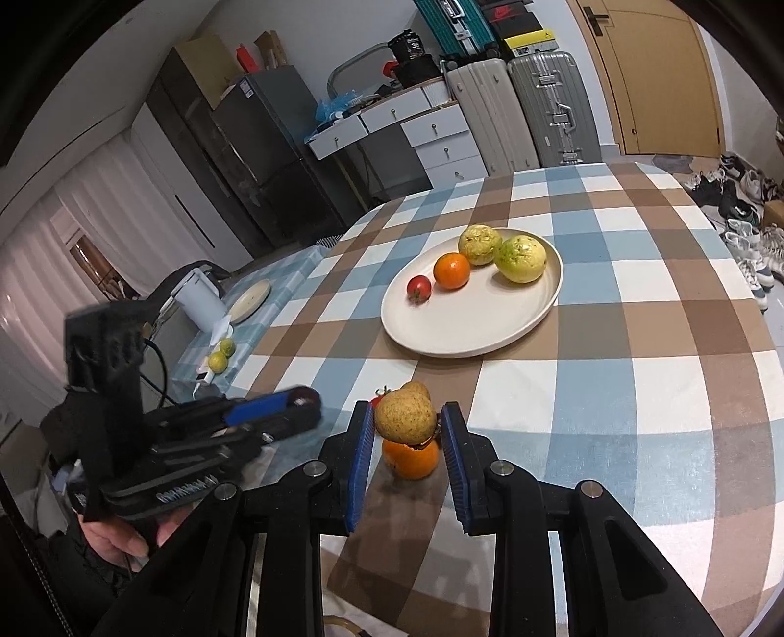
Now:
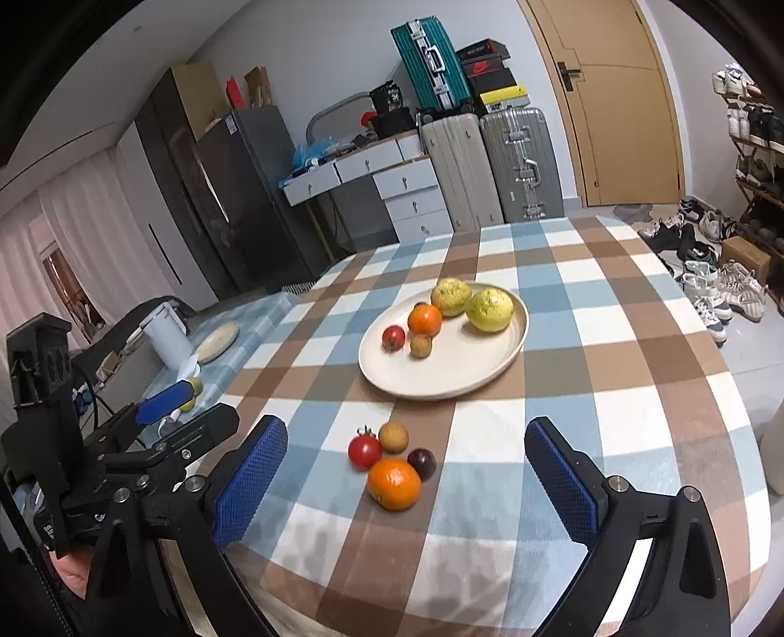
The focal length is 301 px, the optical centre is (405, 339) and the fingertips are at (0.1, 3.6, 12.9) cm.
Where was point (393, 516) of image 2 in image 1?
[408, 486]
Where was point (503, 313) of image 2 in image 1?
[535, 262]
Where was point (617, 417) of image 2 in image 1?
[655, 389]
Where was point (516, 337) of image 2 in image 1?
[549, 289]
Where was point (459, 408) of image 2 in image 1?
[485, 368]
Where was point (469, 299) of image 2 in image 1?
[498, 246]
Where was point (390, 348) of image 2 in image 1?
[415, 300]
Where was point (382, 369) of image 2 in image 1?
[406, 324]
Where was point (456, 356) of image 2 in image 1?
[484, 309]
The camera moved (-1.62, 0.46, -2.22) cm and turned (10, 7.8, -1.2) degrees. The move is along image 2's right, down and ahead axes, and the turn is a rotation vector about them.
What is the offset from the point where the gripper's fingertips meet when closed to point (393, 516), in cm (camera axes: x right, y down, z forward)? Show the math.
In image 1: (408, 486)
Lens distortion: too large to triangulate
Estimated depth ≈ 20.0 cm
Right of the camera ≈ -1.0 cm
Down from the camera ≈ 13.5 cm
From the fingertips = (right, down, depth) − fingertips = (-1.0, 13.5, 20.0) − (0.1, 3.6, 12.9) = (-1.1, 9.9, 7.1) cm
Between the fingers? no
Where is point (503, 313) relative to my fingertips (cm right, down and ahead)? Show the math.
In image 1: (535, 262)
Lens distortion: too large to triangulate
Estimated depth ≈ 29.8 cm
Right of the camera ≈ 10.1 cm
Down from the camera ≈ -2.6 cm
From the fingertips = (right, down, depth) − fingertips = (10.1, -2.6, 29.8) − (0.1, 3.6, 12.9) = (10.0, -6.2, 16.9) cm
Between the fingers? no
